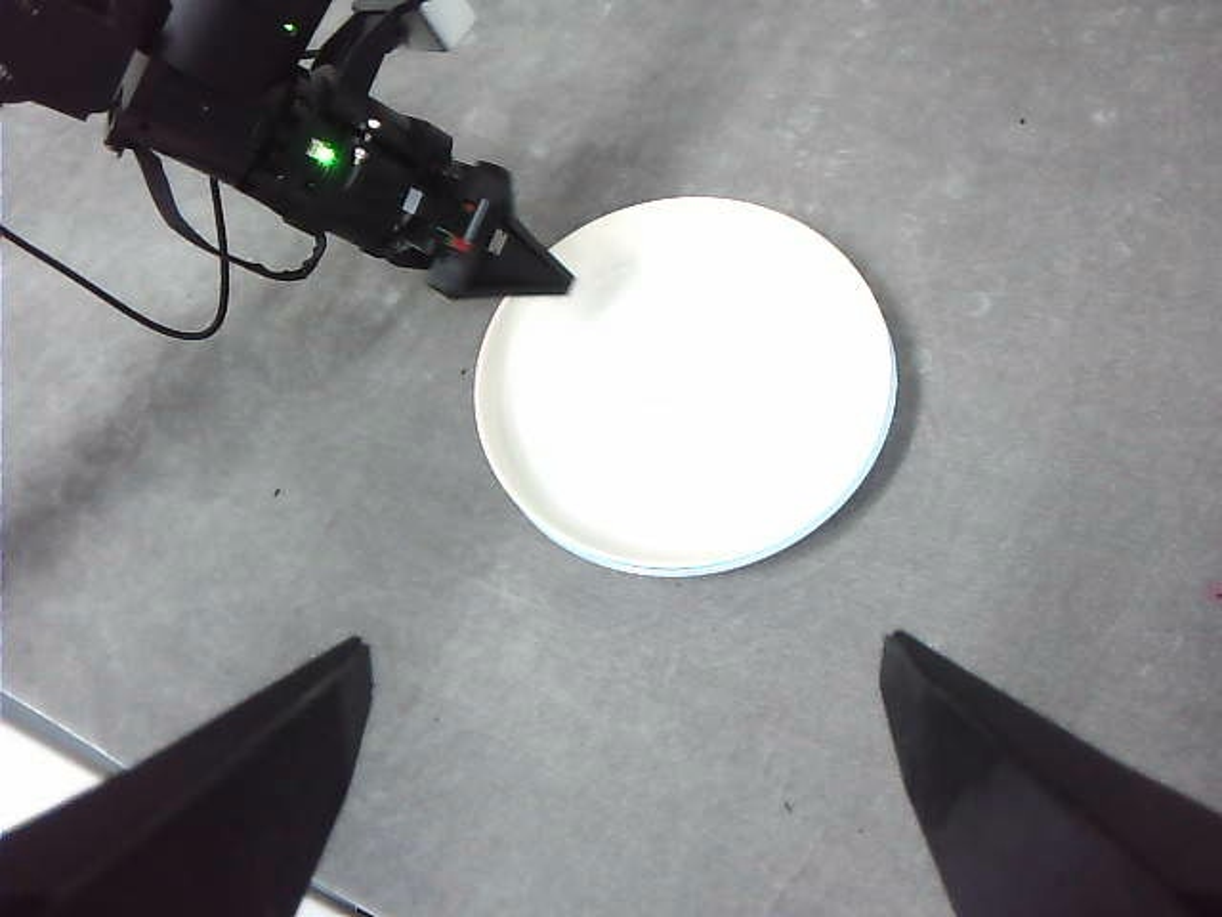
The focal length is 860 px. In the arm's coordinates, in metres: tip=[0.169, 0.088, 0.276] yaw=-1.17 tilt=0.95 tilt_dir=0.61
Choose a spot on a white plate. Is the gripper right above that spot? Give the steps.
White plate: at (680, 415)
Where the gripper would land: (809, 868)
Error right in the image: about -0.040 m
Error up in the image: about 0.207 m
Image right, in the arm's axes = (cos(yaw), sin(yaw)) = (cos(-1.17), sin(-1.17)) = (0.390, -0.921)
Image up, in the arm's axes = (-sin(yaw), cos(yaw)) = (0.921, 0.390)
Move = error right * image right + error up * image up = -0.040 * (0.390, -0.921) + 0.207 * (0.921, 0.390) = (0.175, 0.118) m
Goal = tip + move = (0.169, 0.088) + (0.175, 0.118) = (0.344, 0.206) m
Distance to move = sqrt(0.175^2 + 0.118^2) = 0.211 m
Lined up (within 0.02 m)? 0.211 >= 0.02, so no
